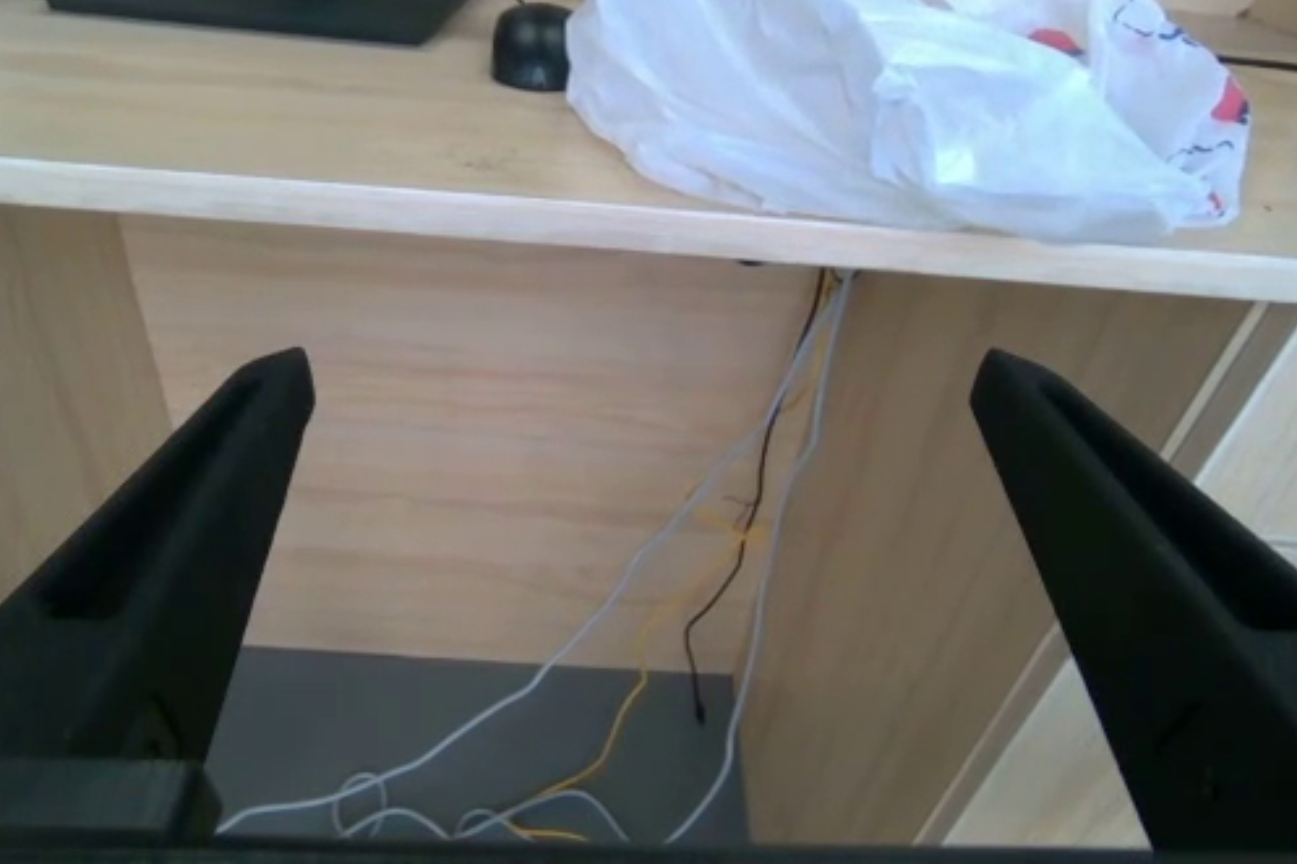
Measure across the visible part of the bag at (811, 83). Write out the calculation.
Real span: about 30.0 cm
Edge pixels: (570, 83), (1235, 83)
Span in pixels = 1235 - 570 = 665 px
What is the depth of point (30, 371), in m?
0.75
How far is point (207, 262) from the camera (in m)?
0.88
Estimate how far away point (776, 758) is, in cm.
100.8
